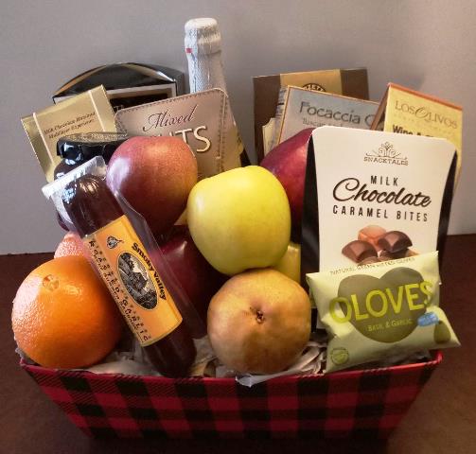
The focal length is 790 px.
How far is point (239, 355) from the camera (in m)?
0.527
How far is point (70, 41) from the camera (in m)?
0.720
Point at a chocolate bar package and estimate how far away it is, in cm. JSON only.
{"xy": [375, 198], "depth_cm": 58.1}
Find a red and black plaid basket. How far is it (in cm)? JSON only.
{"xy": [237, 403], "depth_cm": 55.8}
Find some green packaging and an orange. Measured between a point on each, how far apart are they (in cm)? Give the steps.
Green packaging: pixel (380, 310), depth ~ 54.9 cm
Orange: pixel (65, 315), depth ~ 54.6 cm
Offset across the image ~ 21.9 cm
Depth offset = 54.9 - 54.6 = 0.3 cm
Total distance = sqrt(offset across the image**2 + depth offset**2) = sqrt(21.9**2 + 0.3**2) = 21.9 cm
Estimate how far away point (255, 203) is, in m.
0.557
